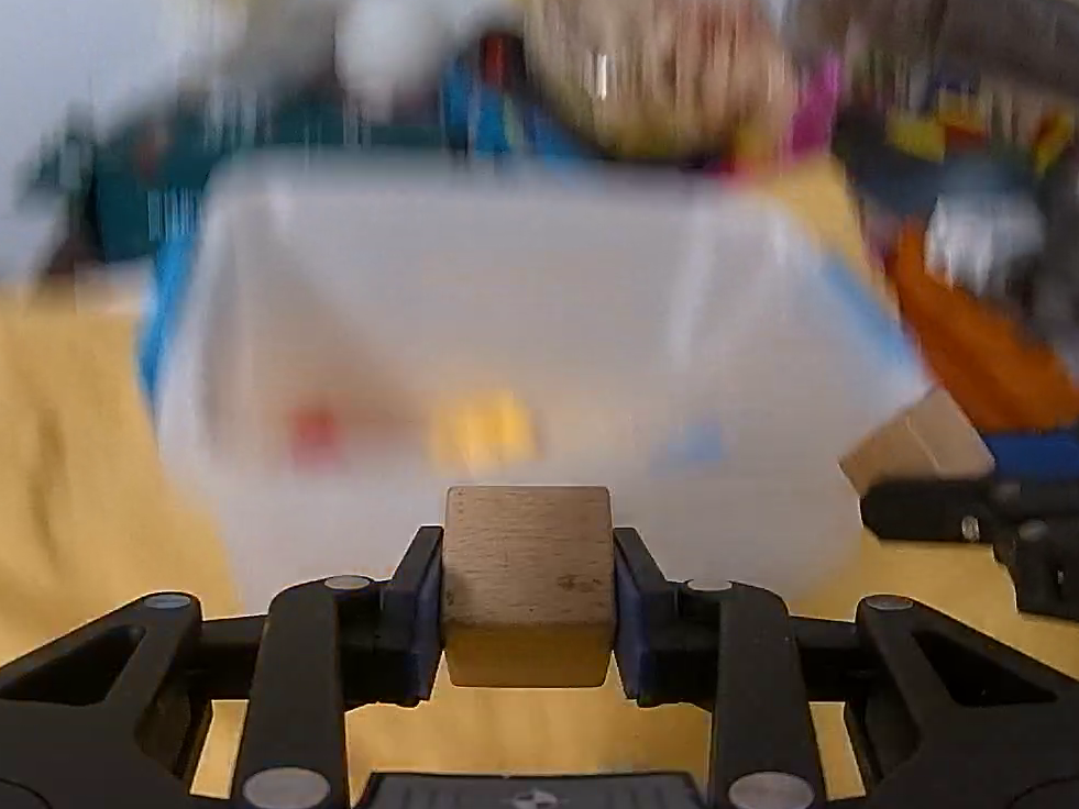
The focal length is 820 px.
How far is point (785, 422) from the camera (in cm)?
36.2
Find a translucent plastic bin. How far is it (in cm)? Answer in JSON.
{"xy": [528, 285], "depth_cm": 37.9}
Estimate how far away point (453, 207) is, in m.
0.350
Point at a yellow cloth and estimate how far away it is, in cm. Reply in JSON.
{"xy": [22, 462], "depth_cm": 32.1}
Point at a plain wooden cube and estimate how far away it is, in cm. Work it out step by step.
Pixel: (528, 561)
Opposite edges: (529, 486), (529, 688)
Apparent size = 688 - 486 = 202 px
Real size: about 3.4 cm
Distance = focal length * real size / apparent size = 820 * 3.4 / 202 = 13.8 cm
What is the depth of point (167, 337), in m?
0.235
